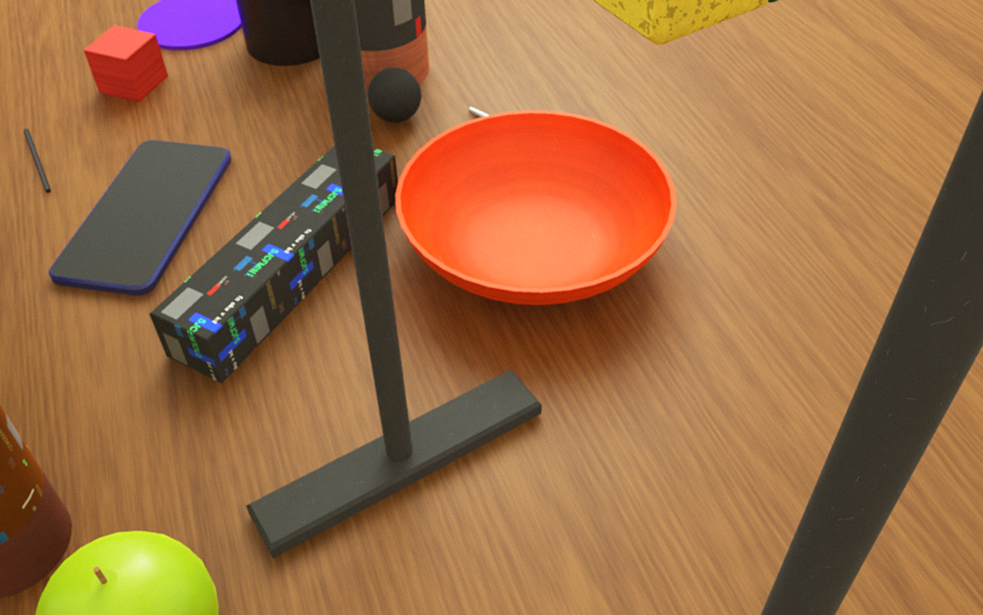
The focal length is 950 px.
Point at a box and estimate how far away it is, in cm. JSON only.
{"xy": [263, 270], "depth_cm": 55.1}
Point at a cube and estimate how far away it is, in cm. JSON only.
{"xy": [126, 63], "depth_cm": 71.1}
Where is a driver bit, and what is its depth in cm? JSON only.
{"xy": [37, 161], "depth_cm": 68.3}
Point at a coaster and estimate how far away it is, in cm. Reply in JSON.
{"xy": [190, 22], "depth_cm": 81.0}
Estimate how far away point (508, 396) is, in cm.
51.9
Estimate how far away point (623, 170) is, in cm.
63.1
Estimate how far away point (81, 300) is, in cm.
59.0
